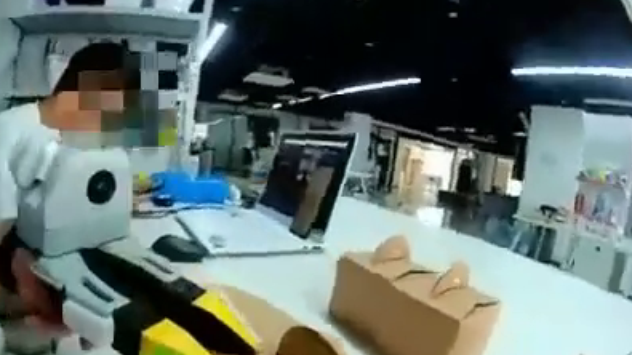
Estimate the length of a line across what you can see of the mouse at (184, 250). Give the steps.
Actual span ≈ 9.3 cm
Endpoints: (153, 243), (205, 256)
Span in pixels = sqrt((205 - 153)^2 + (256 - 243)^2) = 54 px
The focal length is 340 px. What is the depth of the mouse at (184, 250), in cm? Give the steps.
Depth = focal length * actual span / span in pixels = 340 * 9.3 / 54 = 58.6 cm
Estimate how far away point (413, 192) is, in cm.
508.4
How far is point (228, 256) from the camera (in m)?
0.614
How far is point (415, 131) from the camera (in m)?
5.061
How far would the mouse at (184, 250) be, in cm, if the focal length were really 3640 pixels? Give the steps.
Depth = focal length * actual span / span in pixels = 3640 * 9.3 / 54 = 626.9 cm
